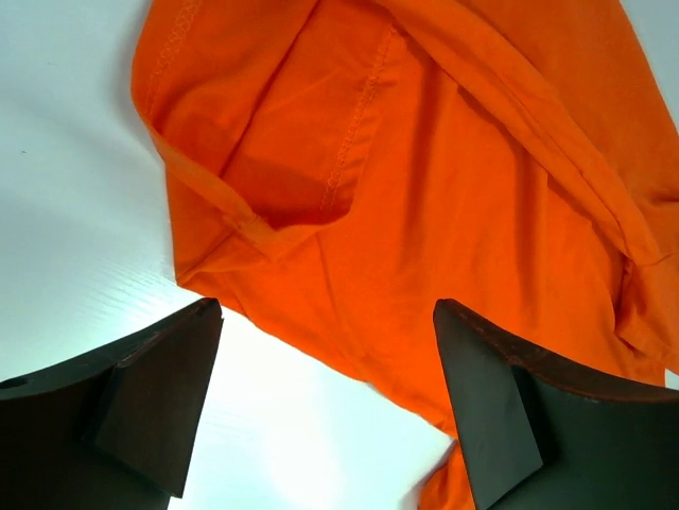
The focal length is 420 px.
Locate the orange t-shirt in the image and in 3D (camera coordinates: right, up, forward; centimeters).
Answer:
[350, 181], at (0.5, 4.5, 23.6)

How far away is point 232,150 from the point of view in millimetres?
207

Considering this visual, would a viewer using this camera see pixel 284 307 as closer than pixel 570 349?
Yes

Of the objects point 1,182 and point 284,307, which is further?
point 284,307

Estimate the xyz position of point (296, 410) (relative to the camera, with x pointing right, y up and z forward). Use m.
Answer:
(-0.032, -0.105, 0.290)

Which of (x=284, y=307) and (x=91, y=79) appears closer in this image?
(x=91, y=79)

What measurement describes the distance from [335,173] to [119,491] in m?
0.181

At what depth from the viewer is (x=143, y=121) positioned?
177mm

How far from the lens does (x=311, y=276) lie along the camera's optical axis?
251 millimetres

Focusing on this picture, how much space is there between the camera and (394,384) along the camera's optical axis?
1.027ft

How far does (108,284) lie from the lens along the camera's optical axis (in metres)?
0.210

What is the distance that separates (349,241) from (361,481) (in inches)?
8.66

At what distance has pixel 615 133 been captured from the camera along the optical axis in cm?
29.9

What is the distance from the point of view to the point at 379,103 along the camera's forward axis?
226mm

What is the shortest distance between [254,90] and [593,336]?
1.249 ft

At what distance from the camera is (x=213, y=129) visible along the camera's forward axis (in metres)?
0.198

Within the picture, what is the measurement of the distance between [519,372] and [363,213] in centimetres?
17.4

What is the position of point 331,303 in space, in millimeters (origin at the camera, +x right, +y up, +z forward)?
(-7, -27, 264)
